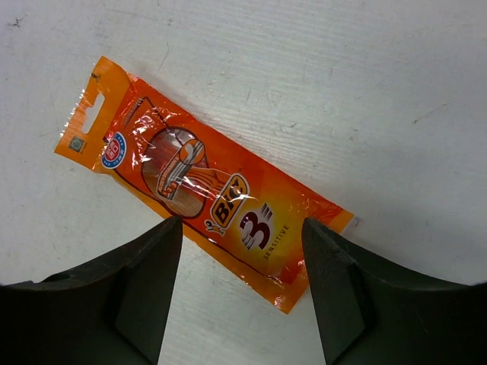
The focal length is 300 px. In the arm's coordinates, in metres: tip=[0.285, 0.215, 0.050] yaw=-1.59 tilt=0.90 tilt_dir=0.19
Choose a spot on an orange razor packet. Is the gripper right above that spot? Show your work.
Orange razor packet: at (242, 209)
Going straight down, the gripper lands at: (247, 214)
Gap right in the picture ≈ -0.004 m
Gap up in the picture ≈ 0.003 m
Picture right, in the arm's axes = (cos(yaw), sin(yaw)) = (cos(-1.59), sin(-1.59)) = (-0.019, -1.000)
Picture up, in the arm's axes = (-sin(yaw), cos(yaw)) = (1.000, -0.019)
Move = gap right * picture right + gap up * picture up = -0.004 * (-0.019, -1.000) + 0.003 * (1.000, -0.019) = (0.003, 0.004) m
Target = tip + move = (0.285, 0.215) + (0.003, 0.004) = (0.288, 0.219) m
Distance to move = sqrt(0.003^2 + 0.004^2) = 0.005 m
Lined up (within 0.02 m)? 0.005 < 0.02, so yes
